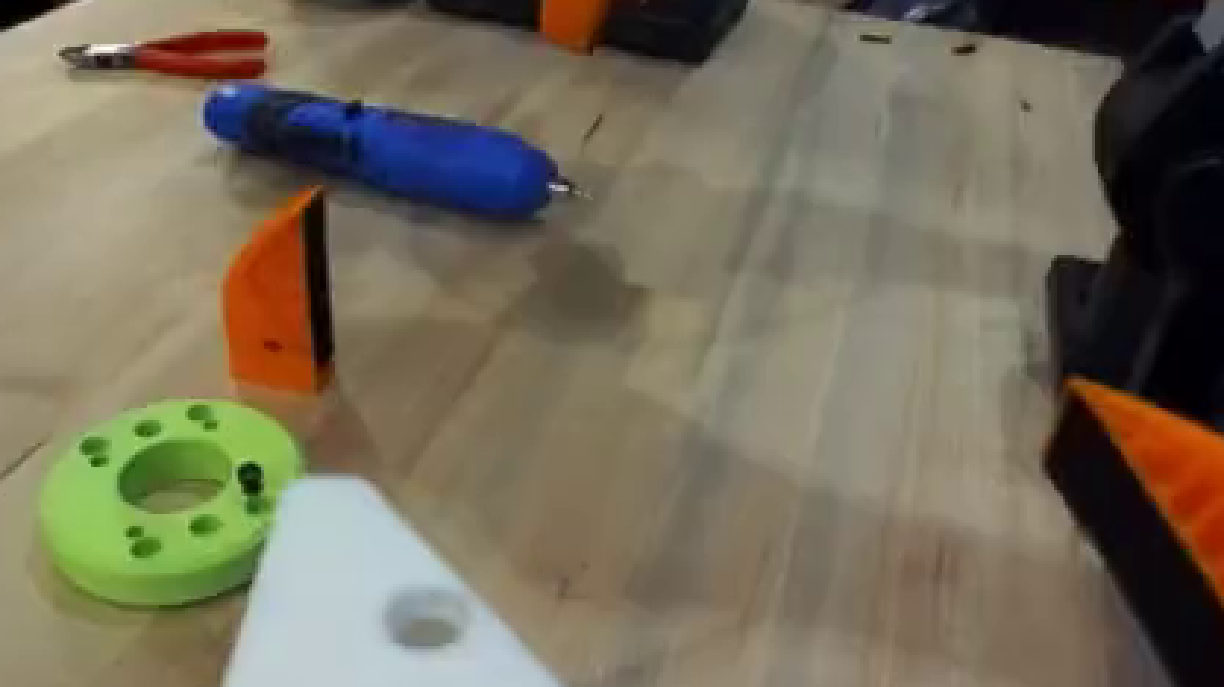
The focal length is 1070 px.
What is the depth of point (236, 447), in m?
0.39
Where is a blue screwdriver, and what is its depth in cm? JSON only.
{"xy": [380, 148], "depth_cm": 57.1}
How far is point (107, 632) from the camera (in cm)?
34.4
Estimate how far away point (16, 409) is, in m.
0.43
